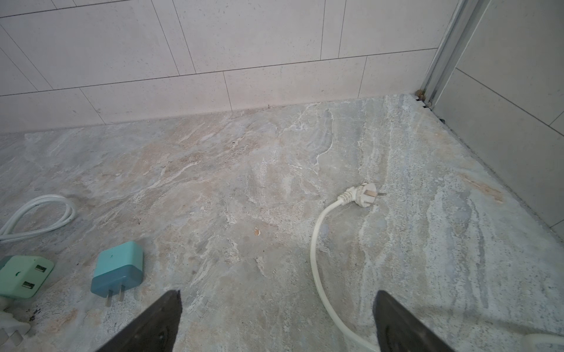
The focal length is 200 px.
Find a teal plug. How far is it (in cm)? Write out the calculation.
Pixel: (118, 272)
Opposite edges: (108, 249), (124, 290)
Size in the image = sqrt((124 - 108)**2 + (290 - 249)**2) = 44 px
True size ~ 5.0 cm
Depth = focal length * true size / size in the image = 200 * 5.0 / 44 = 22.7 cm
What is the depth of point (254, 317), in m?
0.20
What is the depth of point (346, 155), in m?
0.34
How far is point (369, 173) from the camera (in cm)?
30.7
